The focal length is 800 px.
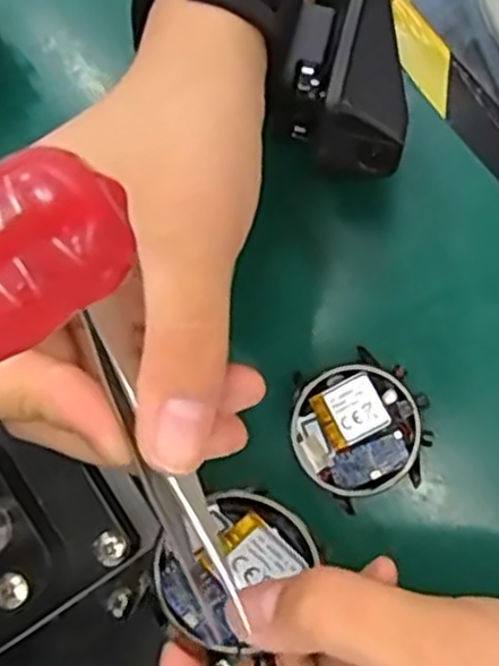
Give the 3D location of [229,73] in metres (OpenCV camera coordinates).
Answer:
(-0.005, -0.071, 0.219)

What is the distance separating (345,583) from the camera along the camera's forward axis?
0.191 meters

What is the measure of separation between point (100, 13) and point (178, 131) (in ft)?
1.328

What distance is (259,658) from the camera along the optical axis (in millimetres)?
204

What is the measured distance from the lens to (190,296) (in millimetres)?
186

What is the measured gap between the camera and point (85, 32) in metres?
0.565

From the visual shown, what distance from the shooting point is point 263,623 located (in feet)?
0.658

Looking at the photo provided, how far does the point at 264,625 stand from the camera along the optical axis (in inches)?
7.88

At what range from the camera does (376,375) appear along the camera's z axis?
0.281m

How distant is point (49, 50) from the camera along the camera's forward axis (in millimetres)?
558

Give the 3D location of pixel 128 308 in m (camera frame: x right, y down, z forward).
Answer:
(-0.028, -0.006, 0.196)

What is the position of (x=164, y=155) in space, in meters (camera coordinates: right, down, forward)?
(-0.020, -0.044, 0.201)

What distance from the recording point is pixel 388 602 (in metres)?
0.187
